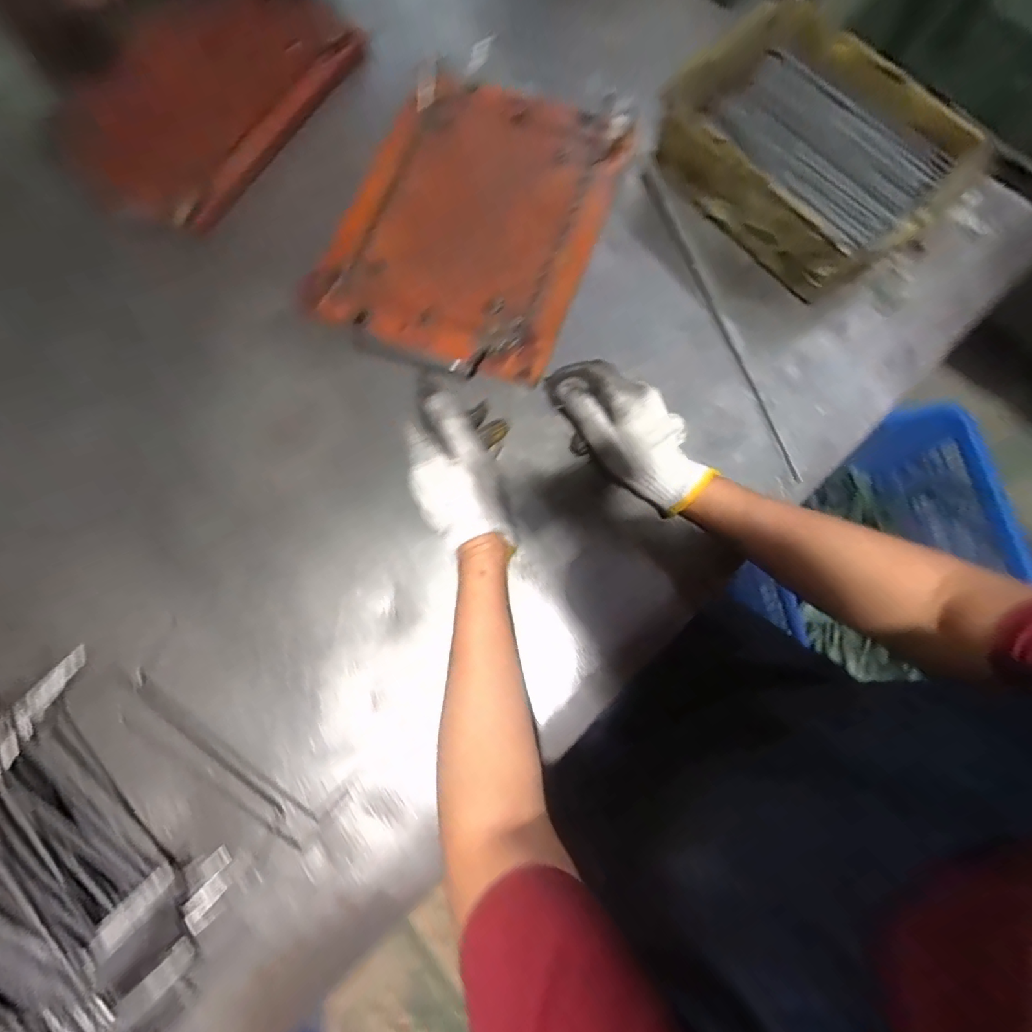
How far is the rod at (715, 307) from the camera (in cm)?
48.8
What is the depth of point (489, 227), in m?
0.488
